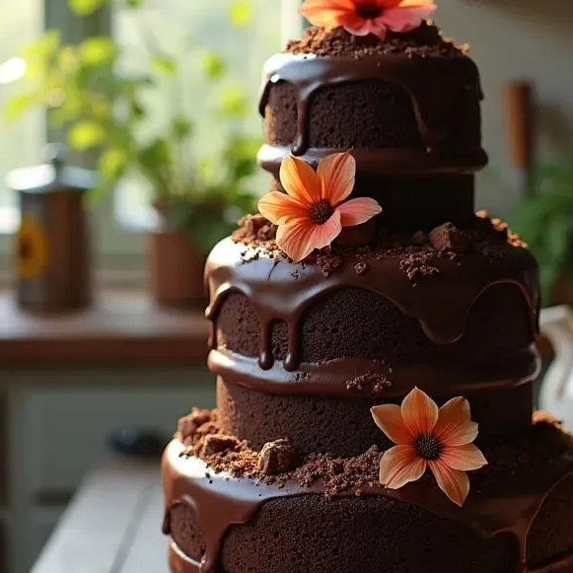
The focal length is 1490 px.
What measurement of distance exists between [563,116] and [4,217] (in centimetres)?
113

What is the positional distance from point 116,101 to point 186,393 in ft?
2.04

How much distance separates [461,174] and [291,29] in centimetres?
166

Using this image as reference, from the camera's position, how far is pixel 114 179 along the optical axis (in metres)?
2.68

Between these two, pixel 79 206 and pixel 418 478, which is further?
pixel 79 206

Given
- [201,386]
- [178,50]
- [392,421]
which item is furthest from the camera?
[178,50]

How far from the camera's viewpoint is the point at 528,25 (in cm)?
275

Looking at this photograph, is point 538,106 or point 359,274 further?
point 538,106

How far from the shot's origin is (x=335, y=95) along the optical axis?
49.3 inches

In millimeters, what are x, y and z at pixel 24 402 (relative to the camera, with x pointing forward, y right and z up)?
(2507, -437, -194)

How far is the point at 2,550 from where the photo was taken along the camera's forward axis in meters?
2.52

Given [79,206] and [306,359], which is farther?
[79,206]

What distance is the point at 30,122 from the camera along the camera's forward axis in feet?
9.81

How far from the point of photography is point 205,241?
2.62m

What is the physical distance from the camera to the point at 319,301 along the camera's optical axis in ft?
3.99

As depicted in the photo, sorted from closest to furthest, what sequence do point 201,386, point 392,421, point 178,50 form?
point 392,421 < point 201,386 < point 178,50

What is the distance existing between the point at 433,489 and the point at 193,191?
1548mm

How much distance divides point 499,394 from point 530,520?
0.36 feet

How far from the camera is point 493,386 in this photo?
49.2 inches

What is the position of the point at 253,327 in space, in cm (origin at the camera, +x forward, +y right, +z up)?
(127, -3, -4)

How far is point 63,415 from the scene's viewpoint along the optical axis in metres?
2.49

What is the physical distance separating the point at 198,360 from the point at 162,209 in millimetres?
344

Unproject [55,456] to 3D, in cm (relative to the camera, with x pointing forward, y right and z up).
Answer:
(250, -38, -28)
